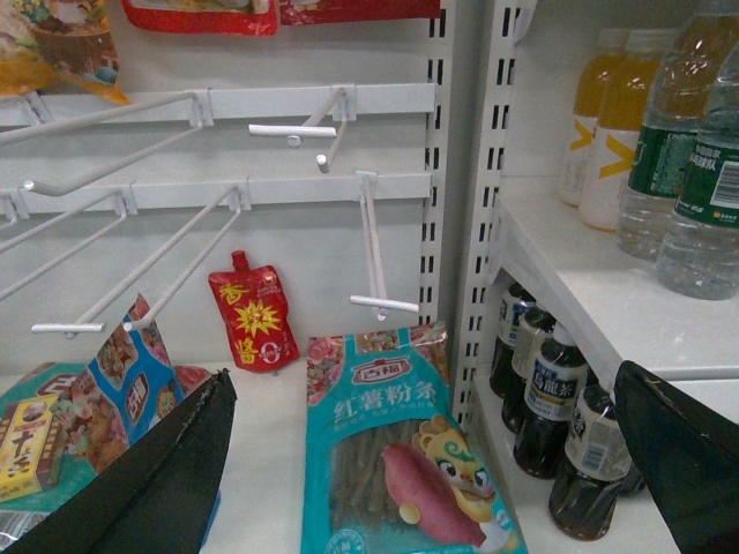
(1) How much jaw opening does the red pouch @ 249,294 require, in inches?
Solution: It's about 3.5 inches across.
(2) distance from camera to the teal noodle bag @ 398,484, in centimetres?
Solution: About 44.2 centimetres.
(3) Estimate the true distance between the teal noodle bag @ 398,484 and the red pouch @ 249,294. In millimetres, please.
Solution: Straight line: 314 millimetres.
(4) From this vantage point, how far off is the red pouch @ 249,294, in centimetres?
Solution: Depth: 61.5 centimetres.
